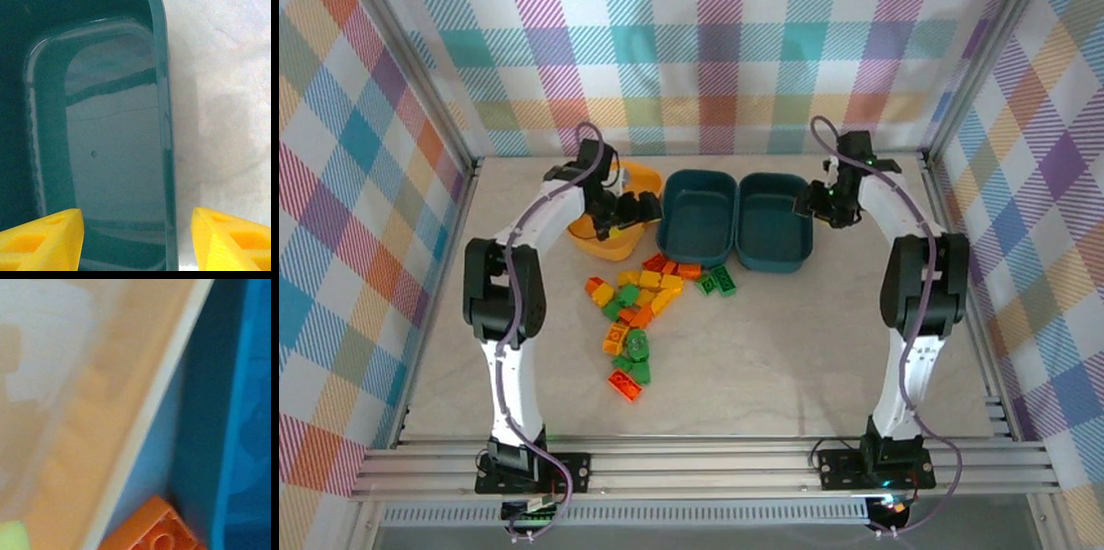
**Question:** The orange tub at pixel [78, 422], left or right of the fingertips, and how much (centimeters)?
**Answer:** 4.6 to the left

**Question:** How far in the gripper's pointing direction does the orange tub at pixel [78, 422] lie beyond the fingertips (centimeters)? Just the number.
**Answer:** 7.0

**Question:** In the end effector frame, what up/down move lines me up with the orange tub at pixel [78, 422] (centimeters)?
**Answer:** 0.1 up

